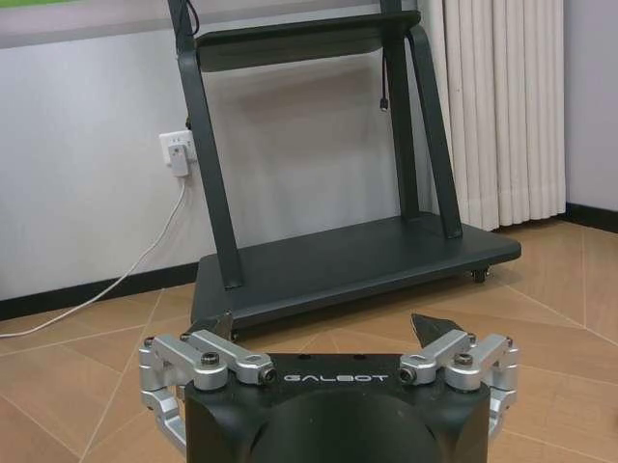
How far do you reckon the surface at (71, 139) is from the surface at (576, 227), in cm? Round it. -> Roughly 143 cm in a straight line.
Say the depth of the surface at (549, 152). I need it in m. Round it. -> I'd say 1.07 m.
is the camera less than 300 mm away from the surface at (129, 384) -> No.
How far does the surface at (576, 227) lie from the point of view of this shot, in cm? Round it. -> Approximately 109 cm.
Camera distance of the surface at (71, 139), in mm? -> Depth: 996 mm.
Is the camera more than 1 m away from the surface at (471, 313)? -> No.
